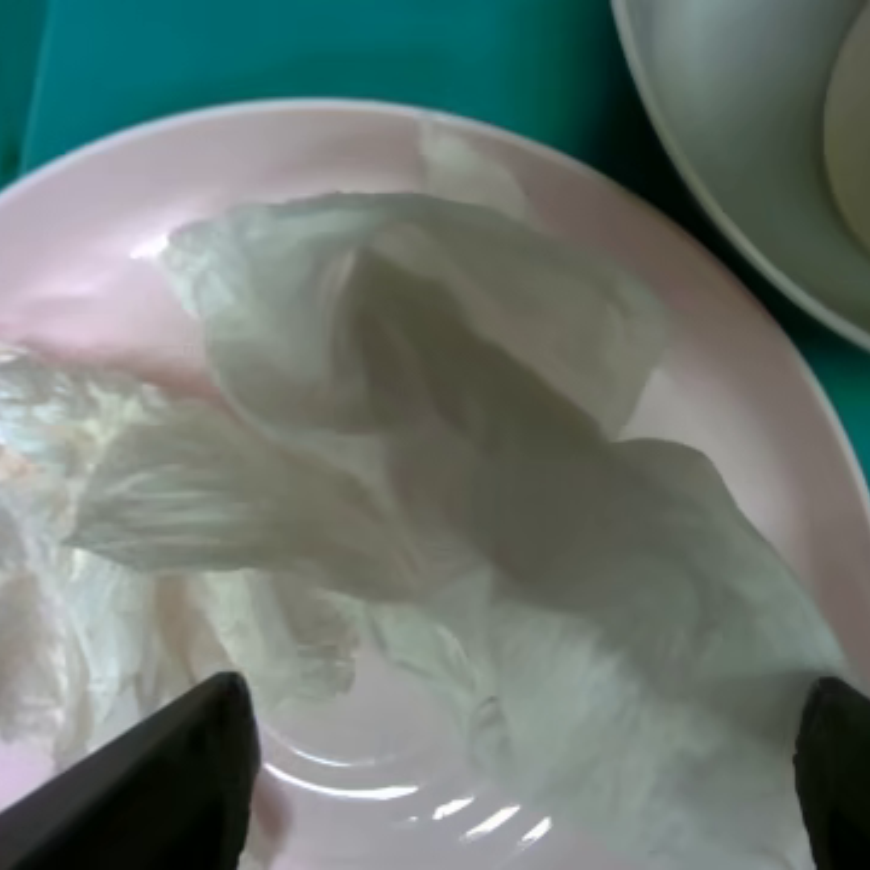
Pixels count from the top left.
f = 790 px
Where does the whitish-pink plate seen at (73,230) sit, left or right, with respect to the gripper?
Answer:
left
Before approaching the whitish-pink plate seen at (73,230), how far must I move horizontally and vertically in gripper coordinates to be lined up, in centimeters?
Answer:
left by 7.5 cm; up by 4.8 cm
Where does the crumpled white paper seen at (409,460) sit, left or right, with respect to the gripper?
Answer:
left
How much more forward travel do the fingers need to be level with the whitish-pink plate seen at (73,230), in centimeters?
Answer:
5.9 cm
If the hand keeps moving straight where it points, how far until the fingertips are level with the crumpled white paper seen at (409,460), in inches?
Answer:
1.7 in
